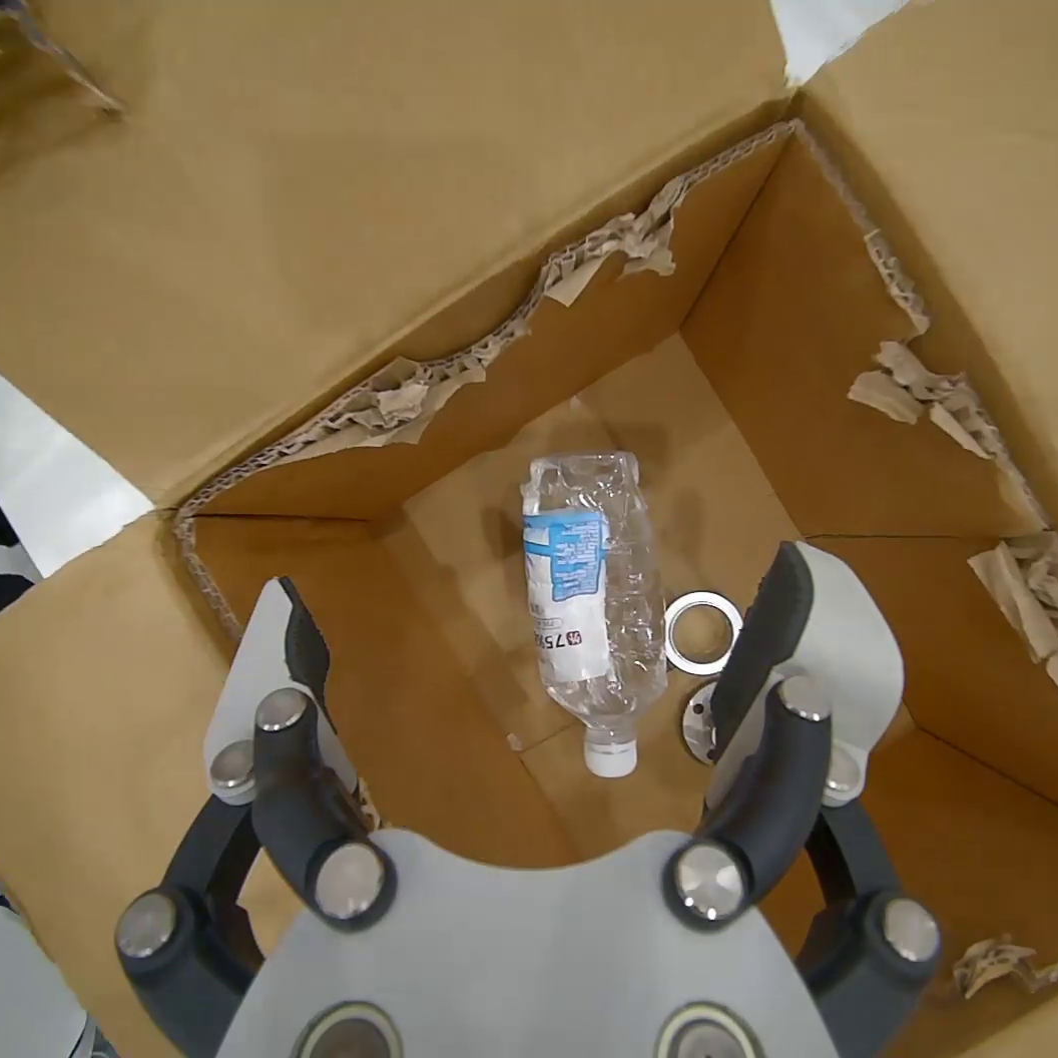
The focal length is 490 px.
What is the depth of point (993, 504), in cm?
15.0
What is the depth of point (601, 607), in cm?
25.1
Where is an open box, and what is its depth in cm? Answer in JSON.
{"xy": [427, 248], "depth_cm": 13.1}
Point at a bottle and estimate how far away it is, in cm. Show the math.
Location: (586, 619)
Opposite edges: (571, 454), (625, 777)
Apparent span = √((625 - 571)² + (777 - 454)²) = 327 px
True span ≈ 17.6 cm
Depth = focal length × true span / apparent span = 490 × 17.6 / 327 = 26.4 cm
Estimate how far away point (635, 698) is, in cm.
26.7
